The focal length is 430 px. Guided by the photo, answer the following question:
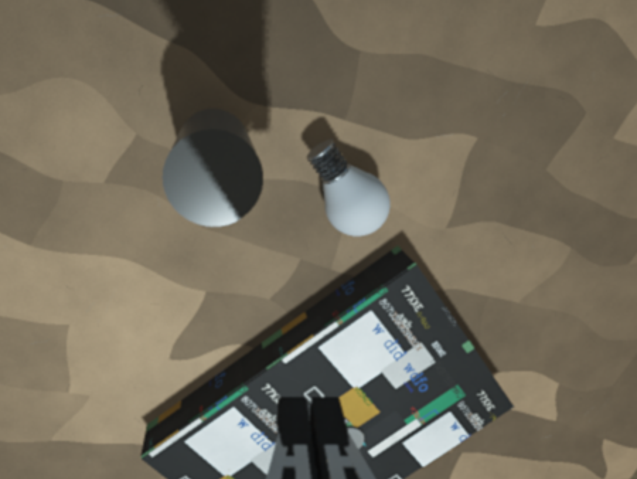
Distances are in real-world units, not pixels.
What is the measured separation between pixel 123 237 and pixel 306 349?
0.405ft

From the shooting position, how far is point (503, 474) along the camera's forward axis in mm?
381

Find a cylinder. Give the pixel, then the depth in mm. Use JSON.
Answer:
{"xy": [213, 170], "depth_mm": 158}

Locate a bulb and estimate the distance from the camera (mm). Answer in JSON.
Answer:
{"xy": [348, 192], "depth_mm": 222}

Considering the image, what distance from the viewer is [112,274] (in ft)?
0.788

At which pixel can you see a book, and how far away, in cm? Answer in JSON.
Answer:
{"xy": [348, 356], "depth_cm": 26.7}

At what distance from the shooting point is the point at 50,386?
10.19 inches

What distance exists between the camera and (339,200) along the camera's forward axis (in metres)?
0.224

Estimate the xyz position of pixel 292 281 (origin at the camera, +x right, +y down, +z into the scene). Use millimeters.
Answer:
(-18, 25, 268)

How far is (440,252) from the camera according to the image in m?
0.285

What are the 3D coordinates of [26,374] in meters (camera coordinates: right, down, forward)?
(-0.179, 0.082, 0.252)

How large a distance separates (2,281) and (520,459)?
399 millimetres

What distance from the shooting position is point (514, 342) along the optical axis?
1.075ft

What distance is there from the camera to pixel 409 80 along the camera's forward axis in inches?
9.31

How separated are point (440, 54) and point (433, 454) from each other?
10.20 inches

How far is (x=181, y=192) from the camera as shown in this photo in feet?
0.519
